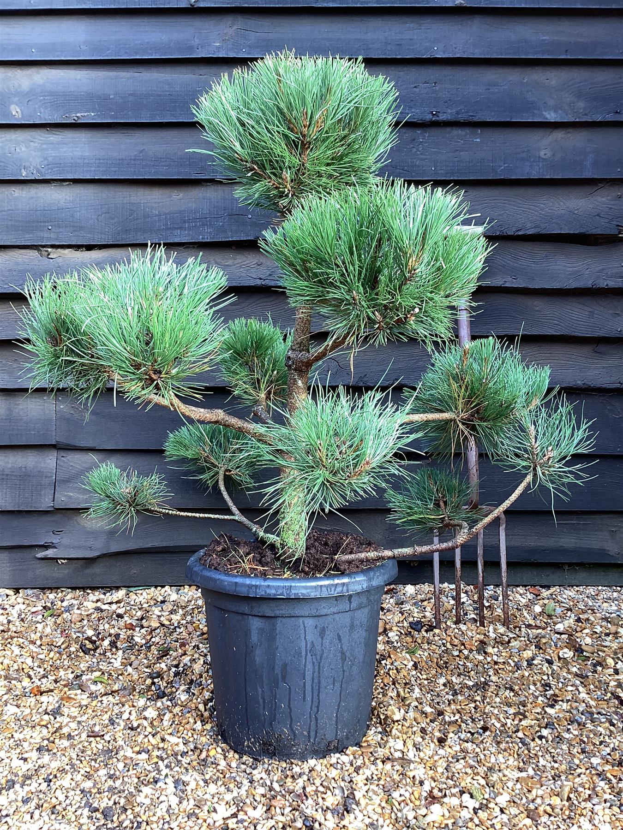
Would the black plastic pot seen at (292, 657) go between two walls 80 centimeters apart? yes
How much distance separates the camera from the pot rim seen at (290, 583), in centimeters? 197.9 centimeters
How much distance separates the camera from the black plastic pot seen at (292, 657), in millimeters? 2037 millimeters
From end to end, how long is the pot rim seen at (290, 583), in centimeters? 44.3 centimeters
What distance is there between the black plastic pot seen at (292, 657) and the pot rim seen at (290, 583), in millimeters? 187 millimeters
